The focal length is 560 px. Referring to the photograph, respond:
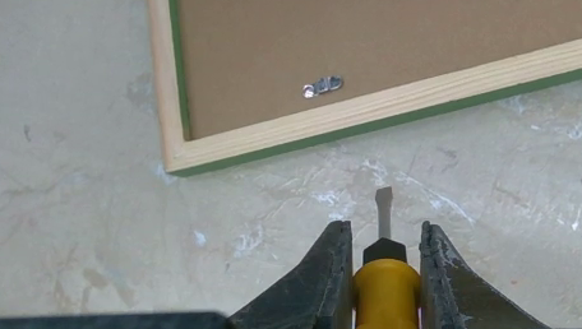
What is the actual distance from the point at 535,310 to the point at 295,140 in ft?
0.512

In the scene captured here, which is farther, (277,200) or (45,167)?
(45,167)

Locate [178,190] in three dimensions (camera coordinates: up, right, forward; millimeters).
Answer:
(-15, -66, 353)

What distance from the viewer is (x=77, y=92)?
0.394 m

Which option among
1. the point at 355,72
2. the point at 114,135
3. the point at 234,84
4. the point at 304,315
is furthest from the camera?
the point at 114,135

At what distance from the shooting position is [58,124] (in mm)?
396

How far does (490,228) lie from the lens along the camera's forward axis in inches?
10.86

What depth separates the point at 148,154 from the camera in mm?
365

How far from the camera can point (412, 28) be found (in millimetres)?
299

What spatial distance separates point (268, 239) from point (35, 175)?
0.564 feet

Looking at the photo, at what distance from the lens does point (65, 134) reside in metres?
0.392

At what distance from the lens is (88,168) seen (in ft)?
1.251

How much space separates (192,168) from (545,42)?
0.695 feet

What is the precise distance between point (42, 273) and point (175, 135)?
12.6 cm

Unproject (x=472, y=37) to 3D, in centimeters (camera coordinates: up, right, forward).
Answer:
(6.9, 9.8, 28.5)

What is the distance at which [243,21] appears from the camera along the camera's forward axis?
0.342 metres

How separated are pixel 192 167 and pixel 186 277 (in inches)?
2.53

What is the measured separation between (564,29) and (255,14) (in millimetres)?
179

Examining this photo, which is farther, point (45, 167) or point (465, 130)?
point (45, 167)

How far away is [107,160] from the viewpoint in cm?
37.6

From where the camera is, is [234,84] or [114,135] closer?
[234,84]

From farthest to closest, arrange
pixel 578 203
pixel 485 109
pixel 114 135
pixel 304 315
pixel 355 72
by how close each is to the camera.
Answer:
pixel 114 135
pixel 355 72
pixel 485 109
pixel 578 203
pixel 304 315

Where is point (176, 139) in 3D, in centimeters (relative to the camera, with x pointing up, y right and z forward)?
(1.5, -6.5, 34.5)
